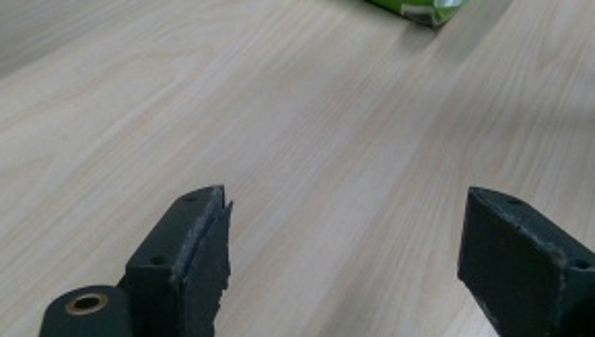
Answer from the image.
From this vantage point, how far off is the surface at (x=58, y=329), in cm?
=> 6.1cm
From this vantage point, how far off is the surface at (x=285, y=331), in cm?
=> 15.4cm
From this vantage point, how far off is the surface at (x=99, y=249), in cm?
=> 16.8cm
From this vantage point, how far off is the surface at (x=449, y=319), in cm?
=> 16.1cm
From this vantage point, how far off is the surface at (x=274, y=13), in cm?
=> 28.0cm
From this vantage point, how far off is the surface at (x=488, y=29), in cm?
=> 28.9cm
